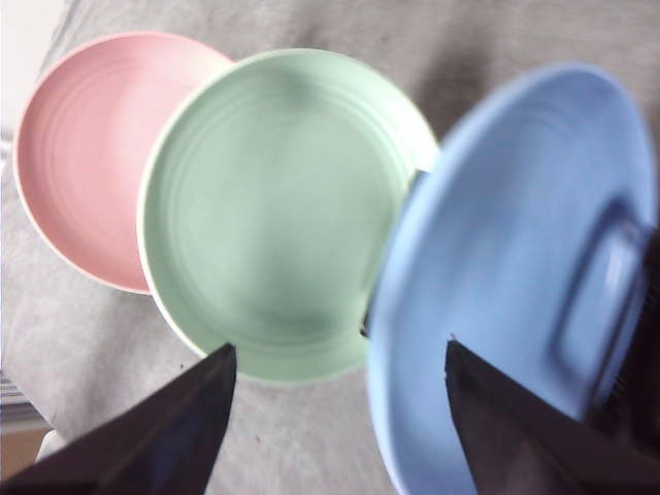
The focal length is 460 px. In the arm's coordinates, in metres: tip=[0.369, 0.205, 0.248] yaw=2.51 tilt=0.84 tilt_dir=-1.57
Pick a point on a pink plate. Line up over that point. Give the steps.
Pink plate: pixel (83, 155)
Going straight down, the gripper lands at: (385, 361)
Gap right in the picture ≈ -0.279 m
Gap up in the picture ≈ 0.160 m
Picture right, in the arm's axes = (cos(yaw), sin(yaw)) = (cos(2.51), sin(2.51)) = (-0.807, 0.590)
Picture up, in the arm's axes = (-sin(yaw), cos(yaw)) = (-0.590, -0.807)
Move = gap right · picture right + gap up · picture up = -0.279 · (-0.807, 0.590) + 0.160 · (-0.590, -0.807) = (0.131, -0.294) m
Target = tip + move = (0.369, 0.205) + (0.131, -0.294) = (0.500, -0.089) m
Length of the move = √(0.131² + (-0.294)²) = 0.322 m
Lined up to begin with (within 0.02 m)? 0.322 ≥ 0.02, so no
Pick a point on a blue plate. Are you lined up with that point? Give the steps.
Blue plate: pixel (517, 267)
Going straight down, the gripper lands at: (385, 361)
Gap right in the picture ≈ 0.021 m
Gap up in the picture ≈ 0.045 m
Picture right, in the arm's axes = (cos(yaw), sin(yaw)) = (cos(2.51), sin(2.51)) = (-0.807, 0.590)
Picture up, in the arm's axes = (-sin(yaw), cos(yaw)) = (-0.590, -0.807)
Move = gap right · picture right + gap up · picture up = 0.021 · (-0.807, 0.590) + 0.045 · (-0.590, -0.807) = (-0.043, -0.024) m
Target = tip + move = (0.369, 0.205) + (-0.043, -0.024) = (0.326, 0.181) m
Length of the move = √((-0.043)² + (-0.024)²) = 0.049 m
Lined up (within 0.02 m)? 0.049 ≥ 0.02, so no
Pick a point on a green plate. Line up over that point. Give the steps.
Green plate: pixel (273, 211)
Going straight down, the gripper lands at: (385, 361)
Gap right in the picture ≈ -0.118 m
Gap up in the picture ≈ 0.095 m
Picture right, in the arm's axes = (cos(yaw), sin(yaw)) = (cos(2.51), sin(2.51)) = (-0.807, 0.590)
Picture up, in the arm's axes = (-sin(yaw), cos(yaw)) = (-0.590, -0.807)
Move = gap right · picture right + gap up · picture up = -0.118 · (-0.807, 0.590) + 0.095 · (-0.590, -0.807) = (0.039, -0.146) m
Target = tip + move = (0.369, 0.205) + (0.039, -0.146) = (0.408, 0.059) m
Length of the move = √(0.039² + (-0.146)²) = 0.151 m
Lined up to begin with (within 0.02 m)? 0.151 ≥ 0.02, so no
